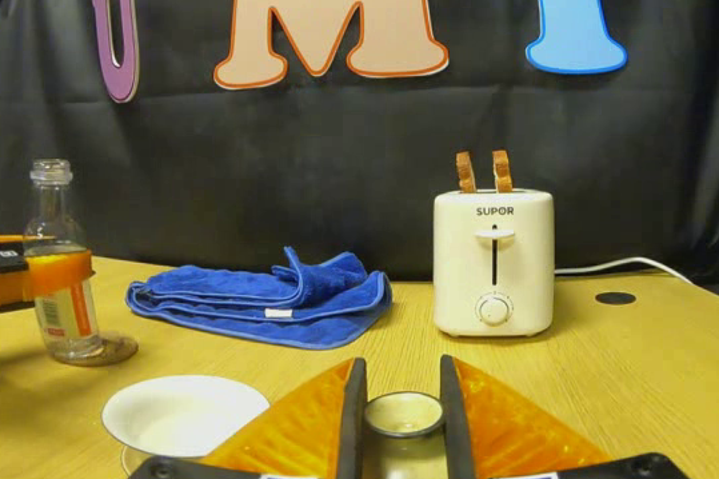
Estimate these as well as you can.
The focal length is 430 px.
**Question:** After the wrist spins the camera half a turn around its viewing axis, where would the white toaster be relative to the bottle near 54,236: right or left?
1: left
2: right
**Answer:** 1: left

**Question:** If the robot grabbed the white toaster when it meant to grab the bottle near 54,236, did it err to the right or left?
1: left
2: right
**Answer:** 2: right

